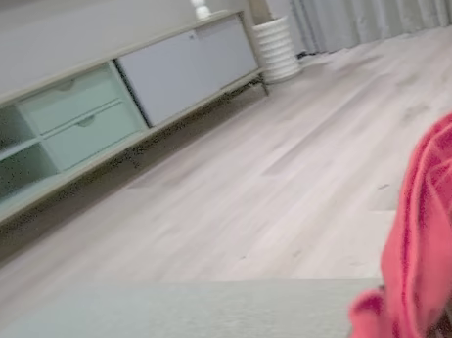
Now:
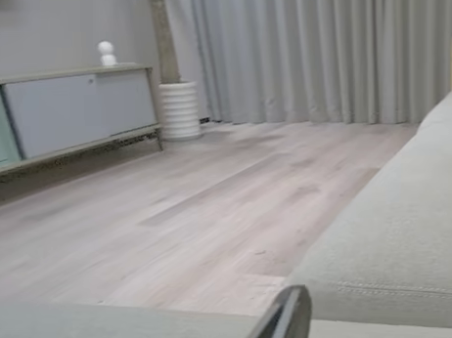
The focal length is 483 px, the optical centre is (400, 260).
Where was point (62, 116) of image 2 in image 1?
[173, 79]
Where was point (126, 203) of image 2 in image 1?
[247, 154]
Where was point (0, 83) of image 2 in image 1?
[114, 58]
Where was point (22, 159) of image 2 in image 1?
[149, 128]
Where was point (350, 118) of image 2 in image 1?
[448, 20]
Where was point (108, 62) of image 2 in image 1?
[202, 14]
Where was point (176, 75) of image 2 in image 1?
[267, 13]
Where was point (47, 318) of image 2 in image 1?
[203, 307]
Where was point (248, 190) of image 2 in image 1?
[357, 121]
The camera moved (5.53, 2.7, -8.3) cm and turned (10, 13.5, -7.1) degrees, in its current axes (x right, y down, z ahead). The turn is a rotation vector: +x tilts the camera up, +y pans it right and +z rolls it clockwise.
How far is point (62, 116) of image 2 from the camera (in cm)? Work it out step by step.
Match in image 1: (173, 79)
Lens distortion: too large to triangulate
Depth by eye ≈ 220.4 cm
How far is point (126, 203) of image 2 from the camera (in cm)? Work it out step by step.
Match in image 1: (247, 154)
Lens distortion: small
With the camera's turn undone = (247, 154) rotated by (-10, -13.5, 7.1) degrees = (126, 207)
Disparity in y = 207 − 203 = 4 px, too small to triangulate
Depth by eye ≈ 198.8 cm
